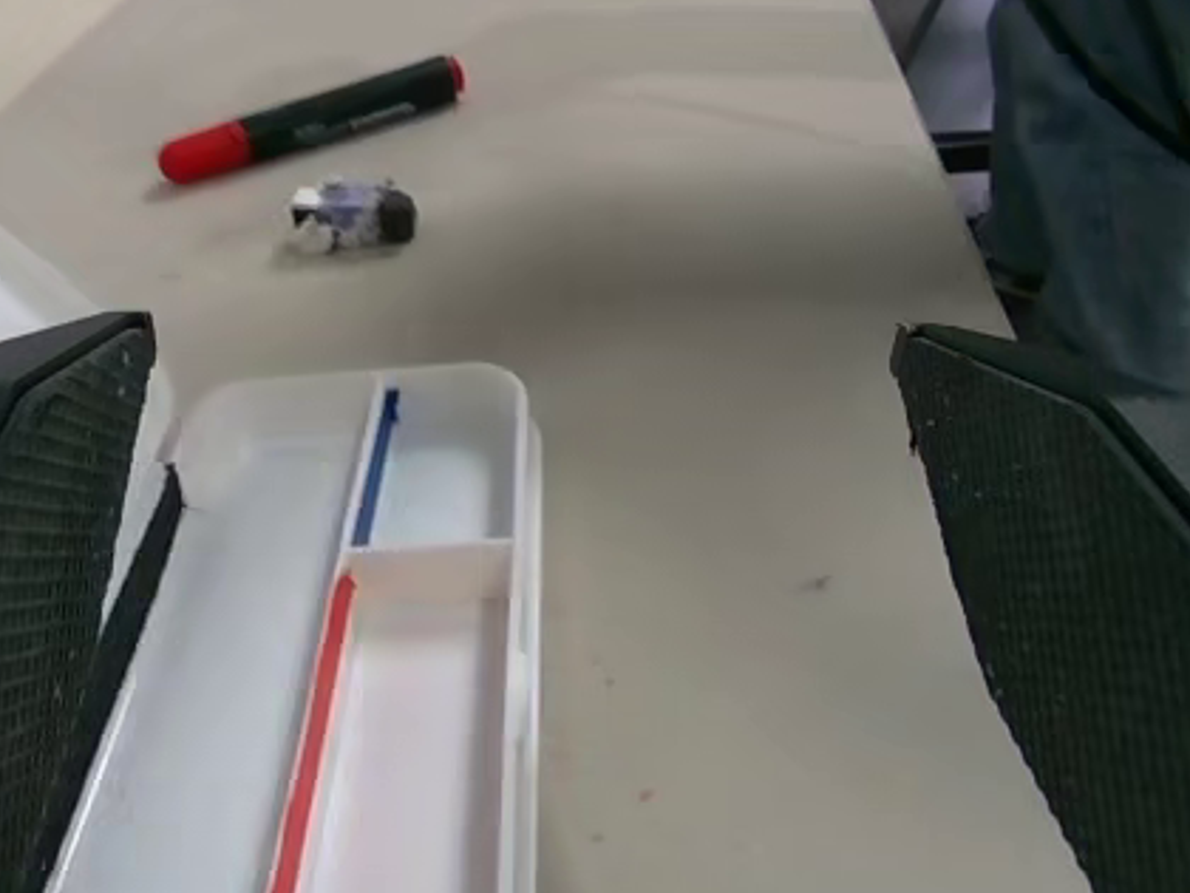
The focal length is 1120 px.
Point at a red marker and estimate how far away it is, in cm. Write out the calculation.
Location: (432, 83)
Edge pixels: (160, 169), (463, 75)
Span in the image = sqrt((463 - 160)**2 + (169 - 75)**2) = 317 px
Actual span ~ 12.5 cm
Depth = focal length * actual span / span in the image = 1120 * 12.5 / 317 = 44.2 cm
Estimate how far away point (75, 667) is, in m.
0.082
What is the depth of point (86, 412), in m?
0.086
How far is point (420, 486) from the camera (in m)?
0.267
